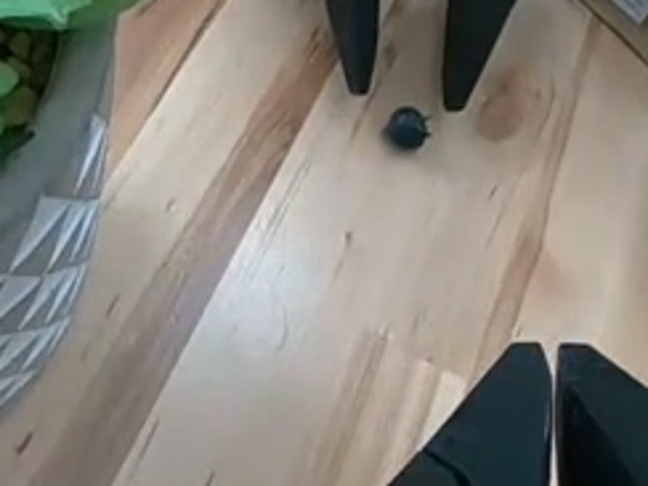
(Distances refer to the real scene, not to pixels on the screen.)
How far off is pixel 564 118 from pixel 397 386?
13.9 cm

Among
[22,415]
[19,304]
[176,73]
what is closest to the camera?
[19,304]

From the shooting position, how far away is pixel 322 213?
0.977 ft

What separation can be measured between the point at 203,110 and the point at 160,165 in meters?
0.026

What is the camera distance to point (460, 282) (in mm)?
302

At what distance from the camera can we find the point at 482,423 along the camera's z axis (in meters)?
0.080

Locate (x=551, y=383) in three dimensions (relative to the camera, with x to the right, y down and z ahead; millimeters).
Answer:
(25, 15, 91)

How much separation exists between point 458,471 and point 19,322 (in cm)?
13.4

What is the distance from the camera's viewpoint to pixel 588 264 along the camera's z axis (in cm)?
32.1

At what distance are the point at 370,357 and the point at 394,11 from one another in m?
0.141

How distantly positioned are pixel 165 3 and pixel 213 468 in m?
0.158

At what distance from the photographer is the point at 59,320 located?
0.737ft

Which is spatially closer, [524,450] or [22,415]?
[524,450]

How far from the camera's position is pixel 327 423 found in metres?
0.271

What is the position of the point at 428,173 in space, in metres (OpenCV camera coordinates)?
(0.039, -0.025, 0.315)

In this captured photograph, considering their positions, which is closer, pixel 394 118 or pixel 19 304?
pixel 19 304

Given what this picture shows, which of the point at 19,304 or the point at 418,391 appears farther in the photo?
the point at 418,391

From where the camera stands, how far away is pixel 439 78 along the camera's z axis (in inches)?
13.14

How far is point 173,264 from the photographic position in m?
0.277

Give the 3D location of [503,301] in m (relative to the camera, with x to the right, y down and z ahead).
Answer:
(0.065, 0.021, 0.304)

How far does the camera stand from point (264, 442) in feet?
0.868

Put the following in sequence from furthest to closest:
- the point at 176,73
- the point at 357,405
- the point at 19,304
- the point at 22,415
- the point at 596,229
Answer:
the point at 596,229 → the point at 176,73 → the point at 357,405 → the point at 22,415 → the point at 19,304
